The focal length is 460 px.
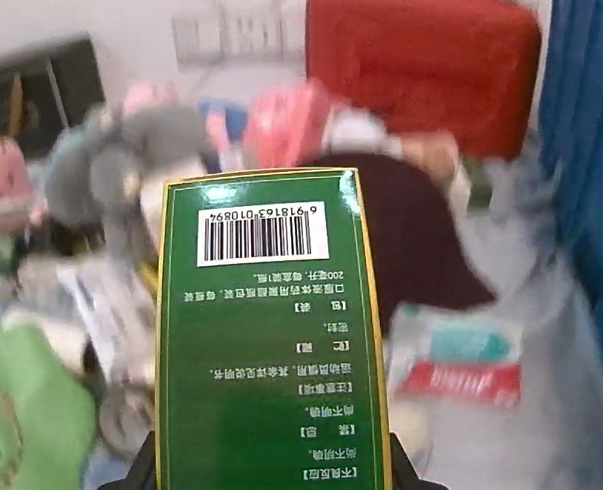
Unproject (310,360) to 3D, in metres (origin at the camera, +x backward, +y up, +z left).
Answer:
(-0.098, -0.025, -0.002)

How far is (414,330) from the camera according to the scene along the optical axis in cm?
33.5

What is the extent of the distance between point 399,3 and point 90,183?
1.230 feet

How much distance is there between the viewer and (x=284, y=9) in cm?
60.7

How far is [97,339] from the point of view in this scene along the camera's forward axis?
30.0cm

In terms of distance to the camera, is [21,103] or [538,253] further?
[21,103]

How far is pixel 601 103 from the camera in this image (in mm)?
278

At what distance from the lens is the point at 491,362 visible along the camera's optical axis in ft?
1.02

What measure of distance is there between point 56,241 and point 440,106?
440 millimetres

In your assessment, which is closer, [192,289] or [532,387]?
[192,289]

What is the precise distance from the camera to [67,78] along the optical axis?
22.68 inches

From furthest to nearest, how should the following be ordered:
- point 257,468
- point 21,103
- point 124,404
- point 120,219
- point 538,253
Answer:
1. point 21,103
2. point 538,253
3. point 120,219
4. point 124,404
5. point 257,468

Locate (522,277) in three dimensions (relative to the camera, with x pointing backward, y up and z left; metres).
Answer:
(-0.400, -0.024, -0.210)

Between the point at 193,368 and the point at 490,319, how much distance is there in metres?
0.33

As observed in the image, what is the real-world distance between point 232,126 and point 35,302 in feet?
0.91

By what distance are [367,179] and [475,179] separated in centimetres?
17.5

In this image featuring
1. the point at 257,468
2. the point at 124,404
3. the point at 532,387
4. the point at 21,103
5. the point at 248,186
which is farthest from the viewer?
the point at 21,103

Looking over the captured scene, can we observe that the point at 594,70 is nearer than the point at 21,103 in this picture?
Yes

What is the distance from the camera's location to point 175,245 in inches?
4.24

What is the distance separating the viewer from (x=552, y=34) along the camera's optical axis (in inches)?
15.22

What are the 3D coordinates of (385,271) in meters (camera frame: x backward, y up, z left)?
(-0.359, -0.020, -0.067)

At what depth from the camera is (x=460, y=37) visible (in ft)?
1.52

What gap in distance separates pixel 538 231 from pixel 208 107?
1.256 feet
